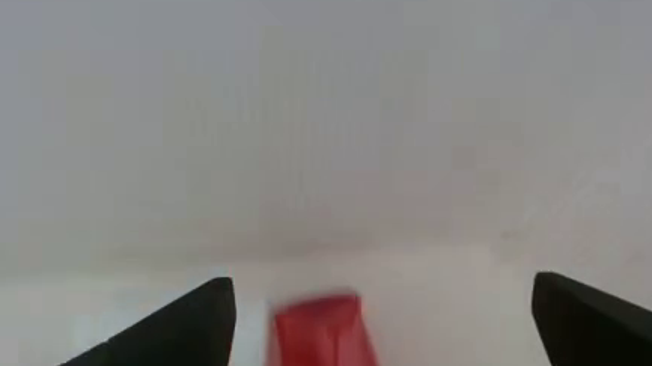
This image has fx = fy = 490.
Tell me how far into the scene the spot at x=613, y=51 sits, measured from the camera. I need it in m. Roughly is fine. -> Estimated at 0.30 m.
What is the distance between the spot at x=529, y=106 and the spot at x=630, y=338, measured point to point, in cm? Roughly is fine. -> About 22 cm apart.
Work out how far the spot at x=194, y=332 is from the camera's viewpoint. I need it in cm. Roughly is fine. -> Roughly 8 cm from the viewpoint.
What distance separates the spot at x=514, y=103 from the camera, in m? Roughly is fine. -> 0.27 m or so.
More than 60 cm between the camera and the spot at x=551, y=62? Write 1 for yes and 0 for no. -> 0
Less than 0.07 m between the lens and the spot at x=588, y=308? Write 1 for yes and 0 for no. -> 0
